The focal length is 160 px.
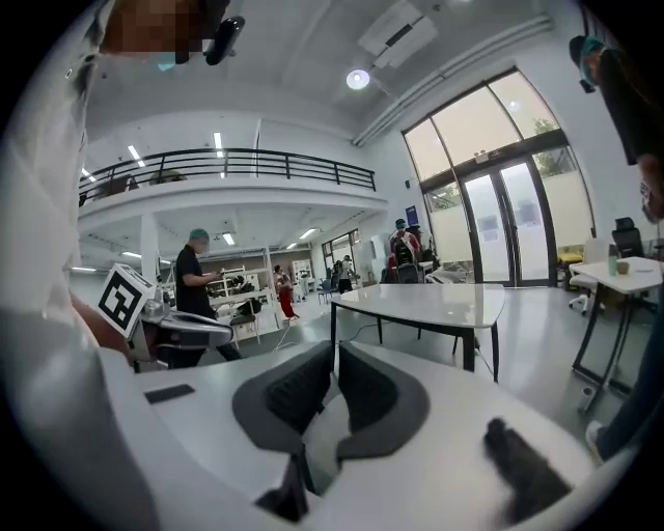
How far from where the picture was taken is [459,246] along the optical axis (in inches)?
123.11

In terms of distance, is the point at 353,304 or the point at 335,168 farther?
the point at 335,168

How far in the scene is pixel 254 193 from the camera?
8.556ft

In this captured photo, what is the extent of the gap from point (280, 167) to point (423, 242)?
3.629m

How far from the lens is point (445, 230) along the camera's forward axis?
10.976 feet

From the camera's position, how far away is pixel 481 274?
2763 millimetres

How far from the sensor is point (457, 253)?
3.186 m

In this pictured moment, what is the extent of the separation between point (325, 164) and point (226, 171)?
7.826ft

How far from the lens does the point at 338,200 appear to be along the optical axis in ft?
11.693

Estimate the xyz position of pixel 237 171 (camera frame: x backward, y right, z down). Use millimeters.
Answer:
(-2616, -2008, -1916)

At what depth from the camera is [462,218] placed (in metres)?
2.967

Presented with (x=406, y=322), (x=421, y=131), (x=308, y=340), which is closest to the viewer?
(x=406, y=322)

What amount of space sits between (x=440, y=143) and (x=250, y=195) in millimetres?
4524

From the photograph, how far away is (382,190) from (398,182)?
59.0 centimetres

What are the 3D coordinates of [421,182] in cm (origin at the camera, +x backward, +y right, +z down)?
(-353.1, 226.3, -218.9)

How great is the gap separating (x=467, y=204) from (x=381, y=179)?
8.196ft

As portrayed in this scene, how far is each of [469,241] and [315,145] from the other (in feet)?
14.911

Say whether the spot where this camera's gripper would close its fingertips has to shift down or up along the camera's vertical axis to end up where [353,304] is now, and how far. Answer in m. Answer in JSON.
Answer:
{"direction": "down", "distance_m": 0.218}

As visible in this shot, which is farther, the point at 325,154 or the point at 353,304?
the point at 325,154

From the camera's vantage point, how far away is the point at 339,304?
1.145m

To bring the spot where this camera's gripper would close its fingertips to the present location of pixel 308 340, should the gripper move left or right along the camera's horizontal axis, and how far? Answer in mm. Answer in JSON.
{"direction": "left", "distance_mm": 395}

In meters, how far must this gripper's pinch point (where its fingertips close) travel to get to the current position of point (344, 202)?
3.876

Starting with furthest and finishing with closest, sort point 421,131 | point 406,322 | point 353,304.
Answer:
point 421,131 → point 353,304 → point 406,322

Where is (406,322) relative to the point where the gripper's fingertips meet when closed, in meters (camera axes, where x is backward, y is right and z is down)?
(-0.541, 0.324, 0.202)

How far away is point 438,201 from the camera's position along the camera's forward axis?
11.063 ft

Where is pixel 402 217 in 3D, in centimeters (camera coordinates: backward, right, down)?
(-394.3, 179.3, -129.6)
